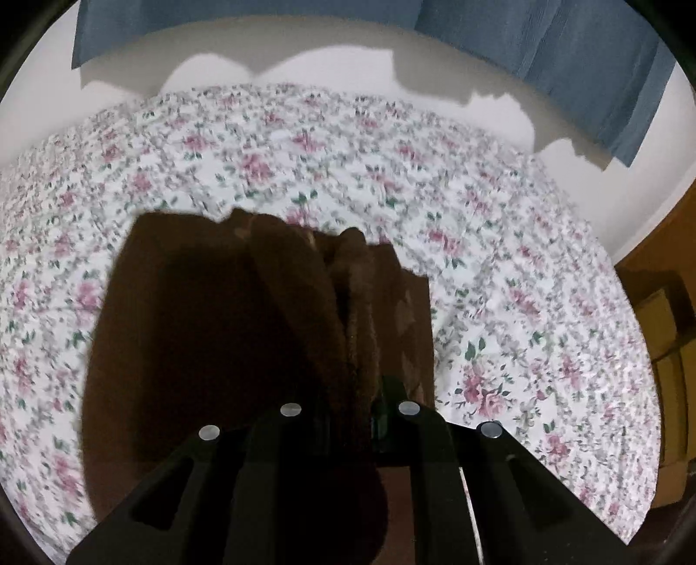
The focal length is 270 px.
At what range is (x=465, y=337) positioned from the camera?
208 millimetres

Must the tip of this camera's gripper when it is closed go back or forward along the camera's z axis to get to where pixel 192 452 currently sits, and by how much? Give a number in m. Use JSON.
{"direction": "back", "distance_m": 0.072}

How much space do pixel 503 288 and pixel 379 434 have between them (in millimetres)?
236

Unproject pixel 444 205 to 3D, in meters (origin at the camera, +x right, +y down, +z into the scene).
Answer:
(0.115, -0.101, 0.294)

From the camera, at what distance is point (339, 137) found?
319mm

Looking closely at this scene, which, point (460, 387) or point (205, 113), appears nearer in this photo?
point (460, 387)

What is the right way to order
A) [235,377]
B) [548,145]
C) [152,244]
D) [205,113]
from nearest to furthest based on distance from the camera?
[235,377], [152,244], [205,113], [548,145]

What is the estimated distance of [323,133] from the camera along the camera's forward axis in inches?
12.56

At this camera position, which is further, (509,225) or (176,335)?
(509,225)

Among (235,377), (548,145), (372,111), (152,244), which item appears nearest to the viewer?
(235,377)

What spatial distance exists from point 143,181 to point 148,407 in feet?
0.840

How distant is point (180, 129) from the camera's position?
272 mm

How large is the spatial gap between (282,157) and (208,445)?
0.293m

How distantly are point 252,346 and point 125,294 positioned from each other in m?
0.103

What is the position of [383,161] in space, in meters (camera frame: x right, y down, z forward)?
(0.045, -0.165, 0.311)

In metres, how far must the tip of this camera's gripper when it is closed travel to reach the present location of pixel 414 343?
0.065

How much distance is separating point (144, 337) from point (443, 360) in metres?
0.214

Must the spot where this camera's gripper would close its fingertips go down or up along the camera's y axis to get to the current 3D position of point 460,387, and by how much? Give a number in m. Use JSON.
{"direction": "down", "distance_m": 0.040}

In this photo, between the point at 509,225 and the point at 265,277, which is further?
the point at 509,225

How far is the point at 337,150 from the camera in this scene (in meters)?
0.302

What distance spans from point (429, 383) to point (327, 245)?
0.405ft

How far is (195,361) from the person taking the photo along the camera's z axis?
0.137 meters

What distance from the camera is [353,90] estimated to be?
17.28 inches

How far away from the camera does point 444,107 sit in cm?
48.4

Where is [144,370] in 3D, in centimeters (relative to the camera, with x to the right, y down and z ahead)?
(-12.6, 5.0, 12.5)

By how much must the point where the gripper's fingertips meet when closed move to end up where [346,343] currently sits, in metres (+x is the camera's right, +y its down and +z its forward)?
(-0.001, -0.009, -0.002)

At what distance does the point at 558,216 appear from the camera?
0.386 m
